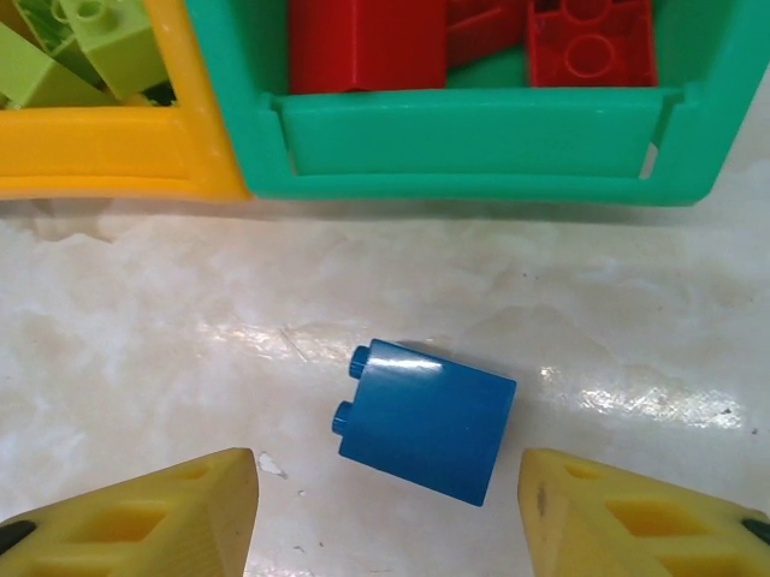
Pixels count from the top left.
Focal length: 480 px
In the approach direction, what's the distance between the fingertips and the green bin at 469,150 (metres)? ~0.053 metres.
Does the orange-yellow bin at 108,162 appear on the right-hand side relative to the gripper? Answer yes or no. No.
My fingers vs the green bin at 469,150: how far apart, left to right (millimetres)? Right by 21 millimetres.
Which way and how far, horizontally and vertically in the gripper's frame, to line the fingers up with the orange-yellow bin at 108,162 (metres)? Left by 0.084 metres, then up by 0.046 metres.
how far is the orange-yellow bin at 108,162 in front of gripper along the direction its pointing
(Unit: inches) ~3.0 inches.
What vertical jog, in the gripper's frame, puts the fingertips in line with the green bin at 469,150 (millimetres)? Up by 53 millimetres.
